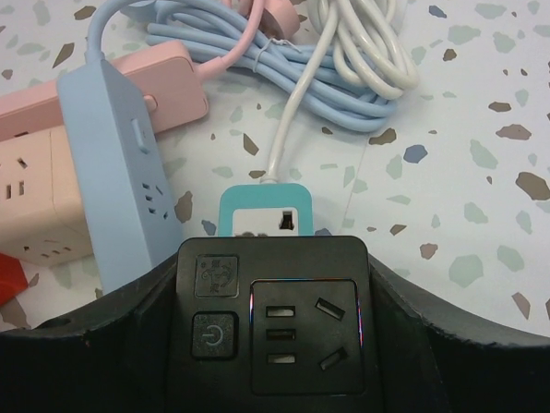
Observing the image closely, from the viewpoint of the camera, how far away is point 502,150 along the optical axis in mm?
226

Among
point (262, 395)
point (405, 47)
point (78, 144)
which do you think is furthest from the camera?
point (405, 47)

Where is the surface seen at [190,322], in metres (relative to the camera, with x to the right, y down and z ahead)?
(-0.024, 0.033, 0.104)

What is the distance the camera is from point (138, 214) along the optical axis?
159 mm

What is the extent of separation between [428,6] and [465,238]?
18.5 centimetres

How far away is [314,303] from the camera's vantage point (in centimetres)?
10.4

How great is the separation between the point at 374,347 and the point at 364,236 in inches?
4.56

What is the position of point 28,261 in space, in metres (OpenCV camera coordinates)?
(-0.132, 0.029, 0.193)

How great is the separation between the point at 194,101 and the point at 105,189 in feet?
0.317

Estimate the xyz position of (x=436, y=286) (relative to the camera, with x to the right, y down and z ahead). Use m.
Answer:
(0.089, 0.044, 0.197)

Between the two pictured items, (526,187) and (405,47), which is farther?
(405,47)

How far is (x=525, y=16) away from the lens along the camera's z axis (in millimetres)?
266

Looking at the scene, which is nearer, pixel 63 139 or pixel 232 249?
pixel 232 249

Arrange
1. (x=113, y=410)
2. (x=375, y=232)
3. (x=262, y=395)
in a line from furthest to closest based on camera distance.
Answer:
(x=375, y=232) → (x=262, y=395) → (x=113, y=410)

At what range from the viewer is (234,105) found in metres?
0.254

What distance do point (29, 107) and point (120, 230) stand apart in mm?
103

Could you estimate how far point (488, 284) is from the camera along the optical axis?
0.196 m

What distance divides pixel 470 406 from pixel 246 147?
0.201 metres

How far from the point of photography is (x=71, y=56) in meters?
0.283

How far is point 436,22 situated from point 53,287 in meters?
0.318

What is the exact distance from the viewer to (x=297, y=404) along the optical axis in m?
0.095

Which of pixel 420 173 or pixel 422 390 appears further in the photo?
pixel 420 173

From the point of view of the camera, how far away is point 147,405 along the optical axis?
0.089 metres
